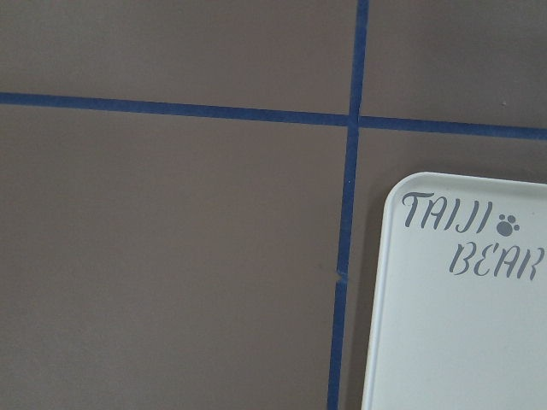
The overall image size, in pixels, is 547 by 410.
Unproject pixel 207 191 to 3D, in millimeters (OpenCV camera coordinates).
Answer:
(-58, -14, 345)

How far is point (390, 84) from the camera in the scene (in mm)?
340

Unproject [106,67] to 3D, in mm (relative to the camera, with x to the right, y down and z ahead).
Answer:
(-143, -120, 340)

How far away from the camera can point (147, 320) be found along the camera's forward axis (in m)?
0.351

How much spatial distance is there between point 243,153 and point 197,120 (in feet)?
0.157

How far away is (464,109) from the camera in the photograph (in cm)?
34.1

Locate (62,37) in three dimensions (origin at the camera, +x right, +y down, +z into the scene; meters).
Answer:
(-0.181, -0.146, 0.339)

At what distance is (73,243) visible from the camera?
0.348 metres

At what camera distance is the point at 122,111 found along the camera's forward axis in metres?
0.342

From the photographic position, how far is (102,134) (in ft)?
1.126

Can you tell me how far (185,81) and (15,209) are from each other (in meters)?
0.186

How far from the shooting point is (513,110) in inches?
13.41

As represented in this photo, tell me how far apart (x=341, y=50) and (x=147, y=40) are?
0.543ft

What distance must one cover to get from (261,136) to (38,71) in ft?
0.655

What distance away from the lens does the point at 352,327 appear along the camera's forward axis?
0.350 metres

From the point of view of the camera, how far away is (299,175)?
0.344 m

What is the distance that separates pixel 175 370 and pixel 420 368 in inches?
8.52

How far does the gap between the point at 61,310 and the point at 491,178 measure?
1.274 ft
